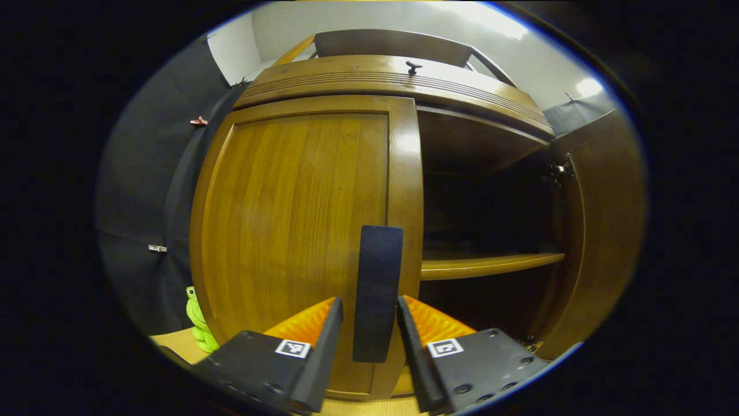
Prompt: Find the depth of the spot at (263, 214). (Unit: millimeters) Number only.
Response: 169

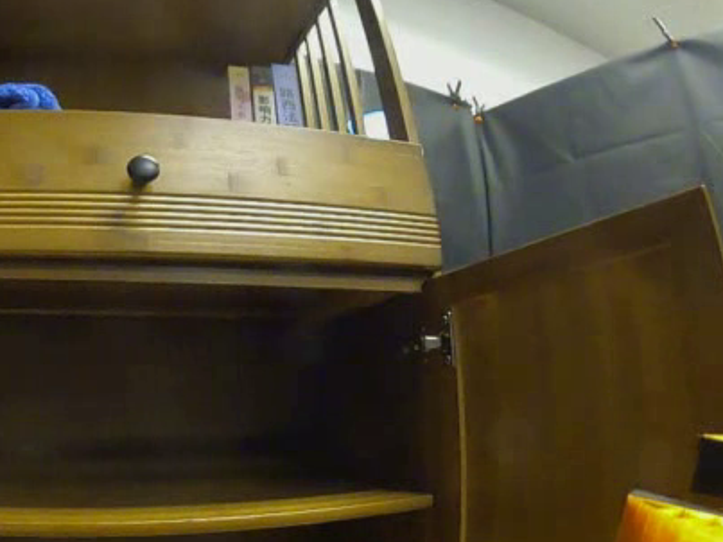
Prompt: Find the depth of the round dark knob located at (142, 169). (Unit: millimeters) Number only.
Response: 436

